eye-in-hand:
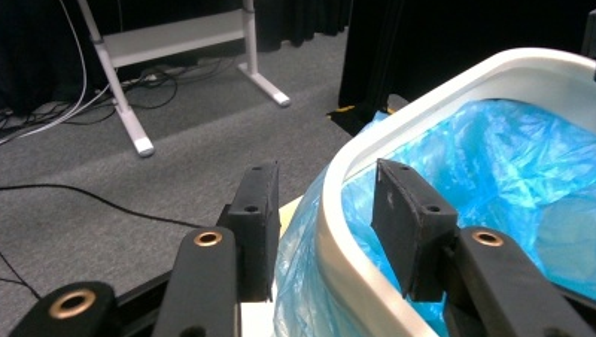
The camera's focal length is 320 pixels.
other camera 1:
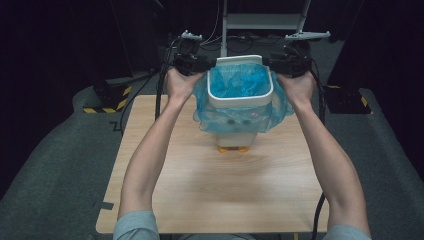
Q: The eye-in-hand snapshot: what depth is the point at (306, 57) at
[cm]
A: 219.2 cm
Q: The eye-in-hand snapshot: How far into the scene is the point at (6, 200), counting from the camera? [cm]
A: 123.4 cm
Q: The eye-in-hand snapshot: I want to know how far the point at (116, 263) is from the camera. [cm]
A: 107.9 cm
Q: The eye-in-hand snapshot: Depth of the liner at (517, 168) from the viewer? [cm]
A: 16.8 cm
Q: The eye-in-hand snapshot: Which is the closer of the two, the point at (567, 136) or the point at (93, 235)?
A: The point at (567, 136)
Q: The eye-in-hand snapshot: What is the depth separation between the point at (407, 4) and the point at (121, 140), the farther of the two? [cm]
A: 23.9 cm
